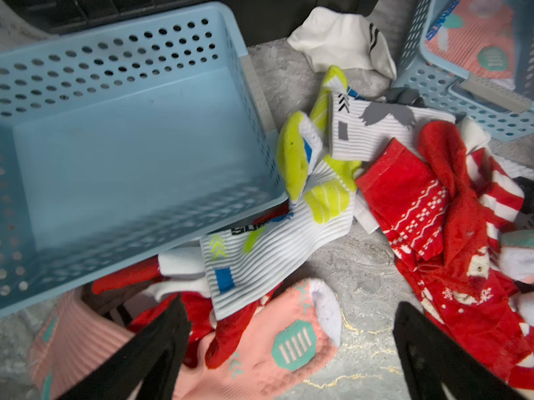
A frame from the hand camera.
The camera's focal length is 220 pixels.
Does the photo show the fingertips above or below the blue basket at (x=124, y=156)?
below
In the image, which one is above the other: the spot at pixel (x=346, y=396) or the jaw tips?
the jaw tips
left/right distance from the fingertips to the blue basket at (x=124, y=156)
0.208m to the left
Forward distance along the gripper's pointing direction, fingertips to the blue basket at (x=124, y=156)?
roughly 0.204m
